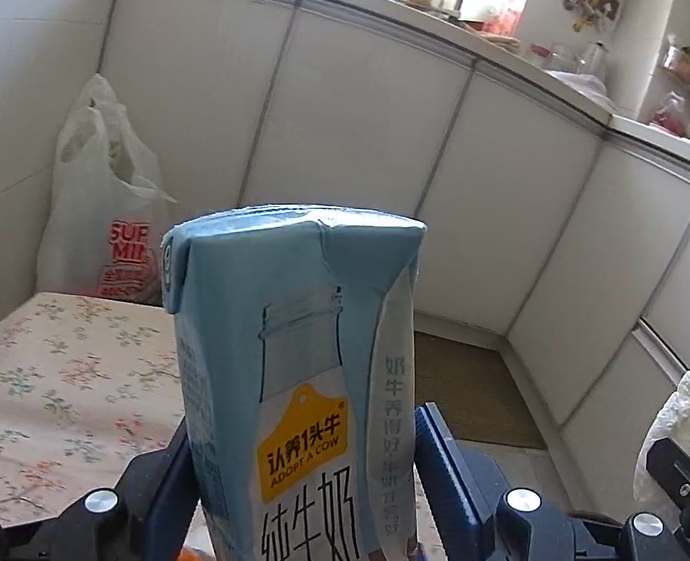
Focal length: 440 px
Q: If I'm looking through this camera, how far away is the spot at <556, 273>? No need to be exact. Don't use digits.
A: One hundred eight centimetres.
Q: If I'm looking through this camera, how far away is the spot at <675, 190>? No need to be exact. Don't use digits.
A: Seventy-two centimetres.
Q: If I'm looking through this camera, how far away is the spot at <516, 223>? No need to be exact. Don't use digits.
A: One hundred seven centimetres.
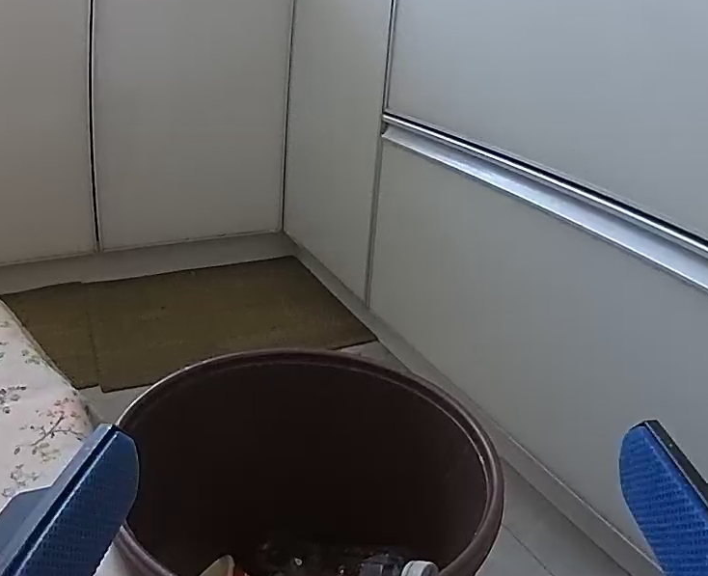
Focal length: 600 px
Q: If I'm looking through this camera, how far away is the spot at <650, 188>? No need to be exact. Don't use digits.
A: Forty-seven centimetres.
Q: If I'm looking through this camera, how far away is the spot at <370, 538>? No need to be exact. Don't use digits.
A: Fifty-three centimetres.
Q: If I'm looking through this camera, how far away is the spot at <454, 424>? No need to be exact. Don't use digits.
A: Forty-two centimetres.
